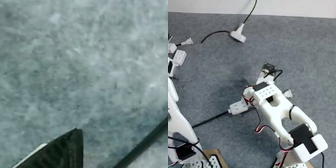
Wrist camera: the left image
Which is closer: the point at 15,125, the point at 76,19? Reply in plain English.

That would be the point at 76,19.

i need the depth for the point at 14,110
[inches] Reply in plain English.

Roughly 6.2 inches from the viewpoint.

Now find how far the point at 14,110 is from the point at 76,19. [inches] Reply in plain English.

Best guess: 2.4 inches.

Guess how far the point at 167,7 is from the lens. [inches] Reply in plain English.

Somewhere near 4.5 inches.

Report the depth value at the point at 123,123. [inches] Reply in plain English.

Depth: 5.3 inches.

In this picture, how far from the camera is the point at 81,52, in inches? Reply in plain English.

Around 5.2 inches.

